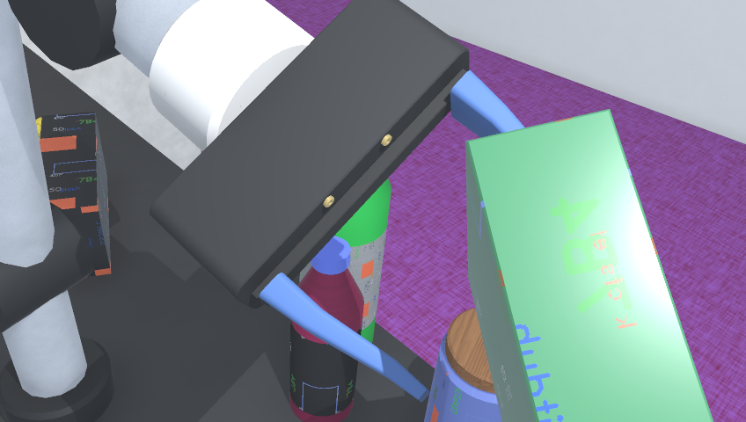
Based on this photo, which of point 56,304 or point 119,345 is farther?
point 119,345

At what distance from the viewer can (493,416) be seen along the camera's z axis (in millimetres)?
523

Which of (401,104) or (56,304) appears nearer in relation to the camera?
(401,104)

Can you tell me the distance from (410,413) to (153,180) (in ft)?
1.490

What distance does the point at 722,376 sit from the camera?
1.745m

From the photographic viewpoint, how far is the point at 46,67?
42.89 inches

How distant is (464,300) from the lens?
6.174ft

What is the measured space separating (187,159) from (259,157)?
1.973m

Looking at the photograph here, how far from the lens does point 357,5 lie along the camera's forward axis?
29.7cm

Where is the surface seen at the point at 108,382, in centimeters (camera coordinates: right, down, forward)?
(-23.0, 15.0, 60.9)

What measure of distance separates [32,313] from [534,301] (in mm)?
458

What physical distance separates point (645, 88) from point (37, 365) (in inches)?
105.87

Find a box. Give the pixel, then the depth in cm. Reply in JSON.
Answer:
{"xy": [78, 178], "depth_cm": 72.1}

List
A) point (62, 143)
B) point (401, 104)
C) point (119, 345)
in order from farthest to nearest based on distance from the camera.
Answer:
point (62, 143)
point (119, 345)
point (401, 104)

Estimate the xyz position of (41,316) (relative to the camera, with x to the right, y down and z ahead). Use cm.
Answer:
(-25.1, 8.0, 53.0)

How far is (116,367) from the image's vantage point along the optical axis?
0.654 m

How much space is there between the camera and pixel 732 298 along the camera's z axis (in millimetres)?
1975

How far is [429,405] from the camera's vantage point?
579mm
